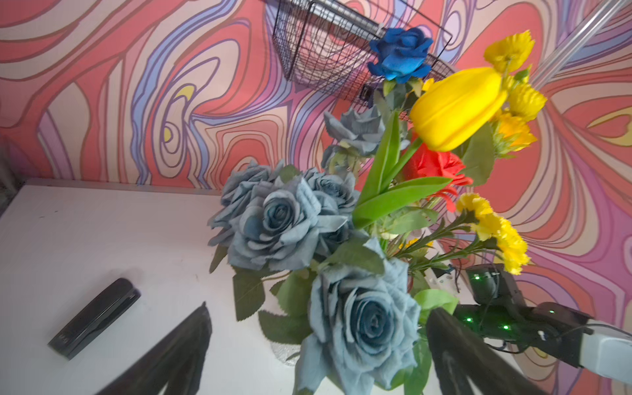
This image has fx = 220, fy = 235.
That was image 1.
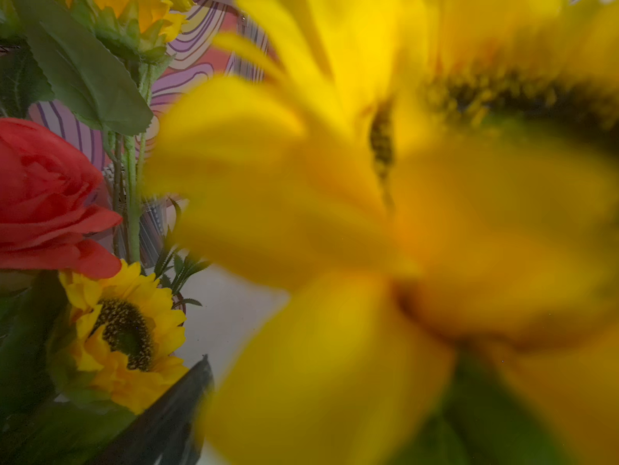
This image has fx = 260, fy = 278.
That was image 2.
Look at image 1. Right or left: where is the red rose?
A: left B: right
B

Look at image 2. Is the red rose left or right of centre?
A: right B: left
B

